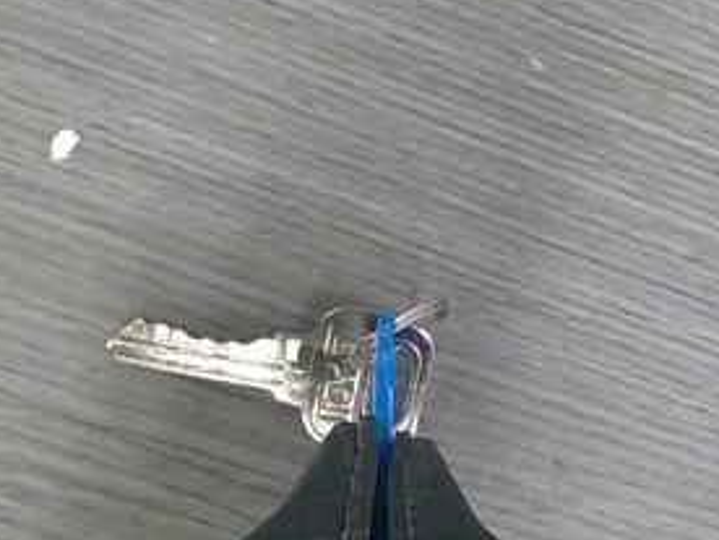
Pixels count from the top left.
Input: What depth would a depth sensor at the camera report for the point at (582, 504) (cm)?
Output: 17.5
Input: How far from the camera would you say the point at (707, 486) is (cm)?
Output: 17.7
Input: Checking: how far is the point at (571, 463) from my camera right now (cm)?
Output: 17.5
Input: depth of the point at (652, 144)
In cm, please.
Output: 17.9
